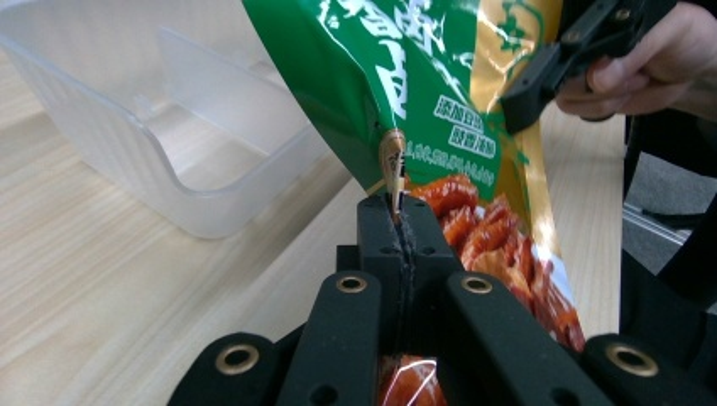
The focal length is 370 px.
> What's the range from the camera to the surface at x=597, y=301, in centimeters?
23.6
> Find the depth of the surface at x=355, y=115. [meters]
0.119
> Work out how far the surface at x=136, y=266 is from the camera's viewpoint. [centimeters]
19.9
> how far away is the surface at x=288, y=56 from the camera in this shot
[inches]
4.2
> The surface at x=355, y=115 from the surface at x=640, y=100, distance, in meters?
0.215
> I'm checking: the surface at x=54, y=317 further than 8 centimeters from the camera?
Yes.
